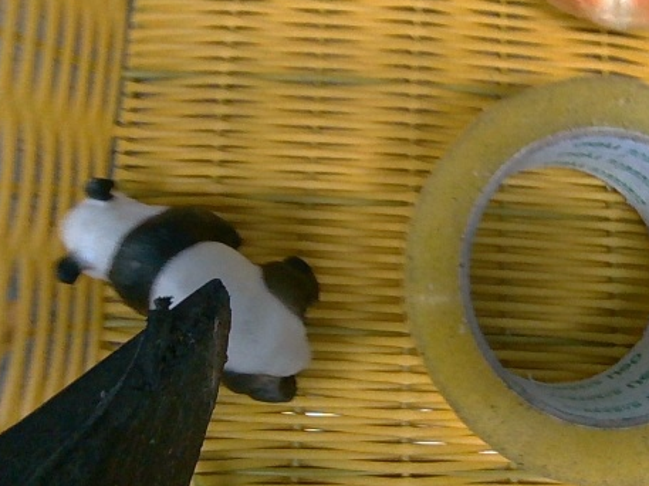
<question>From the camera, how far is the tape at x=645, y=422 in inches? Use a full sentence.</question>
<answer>The depth of the tape at x=645, y=422 is 5.8 in.</answer>
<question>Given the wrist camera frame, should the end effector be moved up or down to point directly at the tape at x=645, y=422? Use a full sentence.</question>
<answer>In the camera picture, the jaws need to travel toward the tape at x=645, y=422 by going down.</answer>
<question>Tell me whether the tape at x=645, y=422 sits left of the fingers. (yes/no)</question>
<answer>No</answer>
